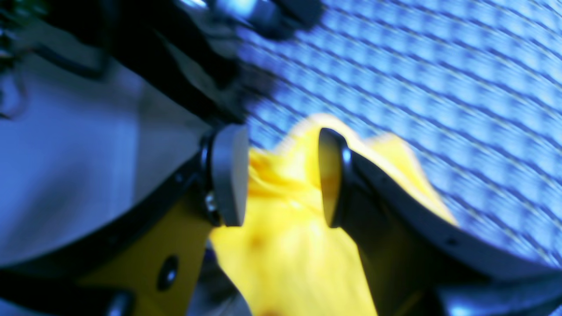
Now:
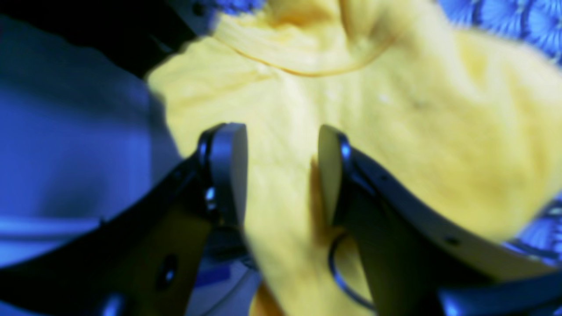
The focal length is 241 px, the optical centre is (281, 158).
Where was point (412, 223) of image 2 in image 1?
on the gripper
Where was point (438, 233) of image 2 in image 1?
on the gripper
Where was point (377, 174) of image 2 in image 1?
on the gripper
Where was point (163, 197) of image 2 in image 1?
on the gripper
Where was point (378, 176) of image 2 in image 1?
on the gripper
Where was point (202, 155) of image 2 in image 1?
on the gripper
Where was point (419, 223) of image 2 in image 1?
on the gripper
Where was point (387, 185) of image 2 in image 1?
on the gripper
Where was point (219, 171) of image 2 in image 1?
on the gripper
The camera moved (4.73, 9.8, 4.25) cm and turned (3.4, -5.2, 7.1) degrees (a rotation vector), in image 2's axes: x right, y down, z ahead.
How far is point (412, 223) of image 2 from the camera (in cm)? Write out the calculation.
In image 1: it moves with the camera, so can't triangulate
Estimated depth ≈ 5.8 cm
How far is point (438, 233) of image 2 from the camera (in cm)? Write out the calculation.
In image 1: it moves with the camera, so can't triangulate
Estimated depth ≈ 5.5 cm
